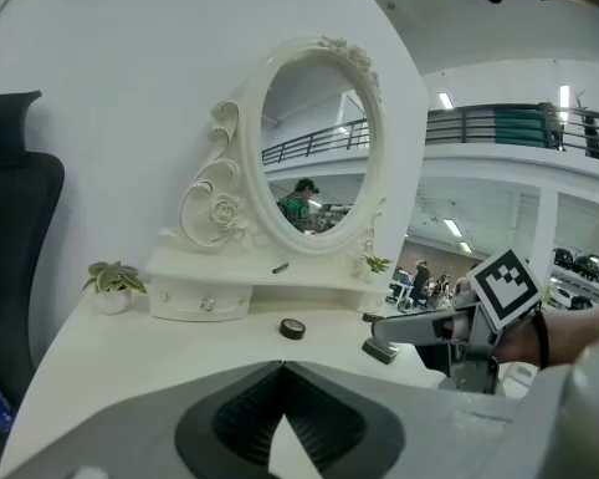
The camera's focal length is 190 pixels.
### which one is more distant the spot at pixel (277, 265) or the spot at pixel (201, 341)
the spot at pixel (277, 265)

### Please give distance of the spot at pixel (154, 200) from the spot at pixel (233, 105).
10.5 inches

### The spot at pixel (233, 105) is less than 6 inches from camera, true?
no

